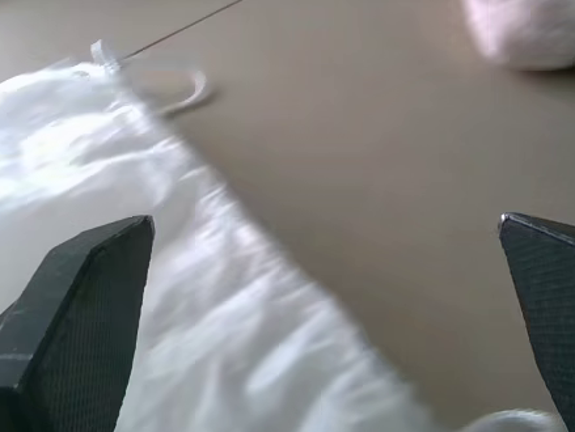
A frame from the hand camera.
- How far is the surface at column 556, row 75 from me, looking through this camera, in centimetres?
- about 23.2 cm
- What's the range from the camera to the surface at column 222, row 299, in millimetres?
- about 146 mm
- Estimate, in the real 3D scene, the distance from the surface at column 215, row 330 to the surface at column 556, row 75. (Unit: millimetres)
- about 193 mm
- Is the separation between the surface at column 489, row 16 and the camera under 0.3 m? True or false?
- true
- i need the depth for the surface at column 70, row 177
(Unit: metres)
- about 0.179 m
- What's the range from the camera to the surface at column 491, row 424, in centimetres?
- about 12.1 cm
